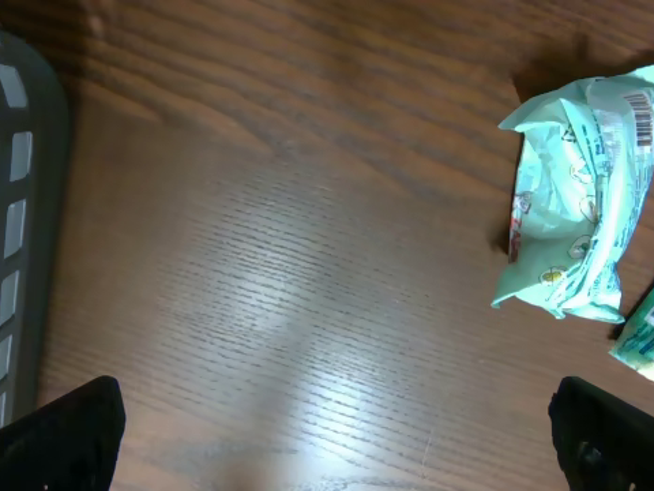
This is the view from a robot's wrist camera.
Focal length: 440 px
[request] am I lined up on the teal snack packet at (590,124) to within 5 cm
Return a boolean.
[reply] False
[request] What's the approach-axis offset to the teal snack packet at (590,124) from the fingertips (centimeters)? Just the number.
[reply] 11.5
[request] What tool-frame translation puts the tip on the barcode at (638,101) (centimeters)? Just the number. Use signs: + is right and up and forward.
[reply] [13.3, 4.5, 12.8]
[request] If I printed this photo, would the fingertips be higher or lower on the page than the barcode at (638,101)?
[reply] Lower
